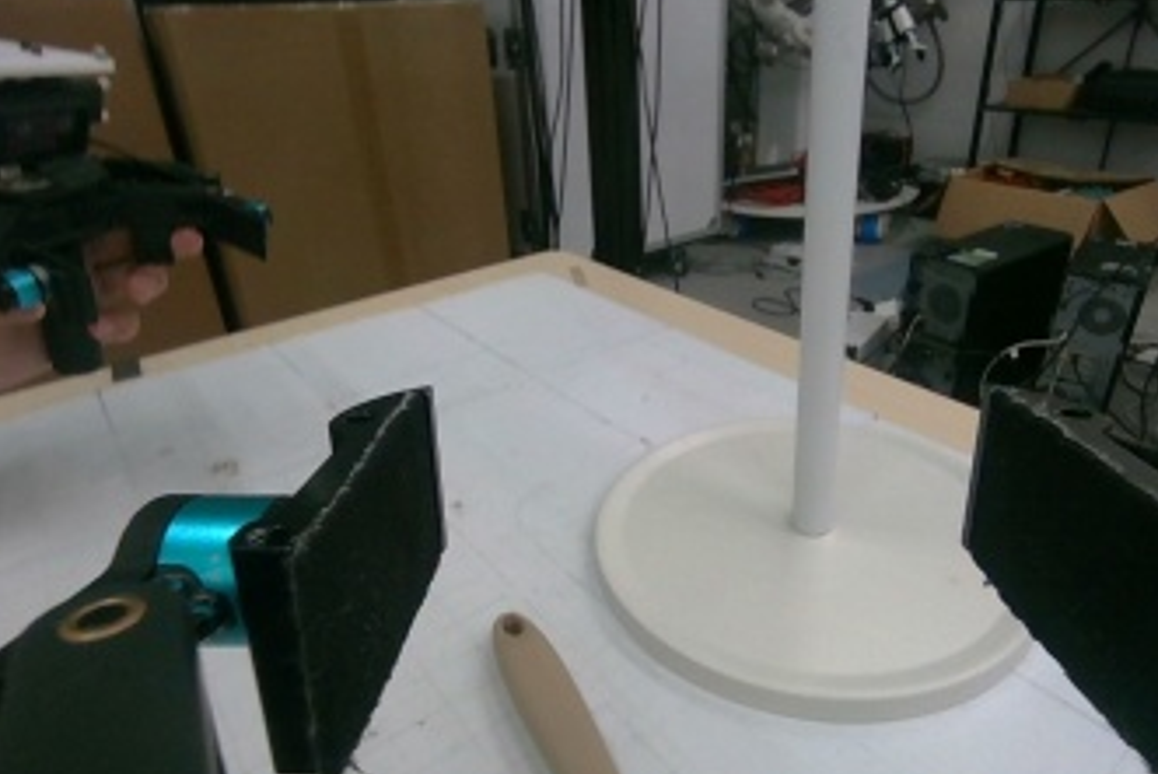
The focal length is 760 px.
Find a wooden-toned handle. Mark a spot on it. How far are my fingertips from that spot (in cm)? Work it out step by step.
Where the fingertips would meet: at (685, 449), depth: about 11.2 cm
Wooden-toned handle: at (537, 677), depth: about 28.0 cm
Forward = object depth - fingertip depth = 28.0 - 11.2 = 16.8 cm
Right of the fingertips: about -4.1 cm
Down from the fingertips: about 9.4 cm
Distance = sqrt(forward^2 + right^2 + down^2) = sqrt(16.8^2 + (-4.1)^2 + 9.4^2) = 19.7 cm
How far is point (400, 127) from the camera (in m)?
1.92
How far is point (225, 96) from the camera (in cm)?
165.0
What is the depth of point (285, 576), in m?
0.07
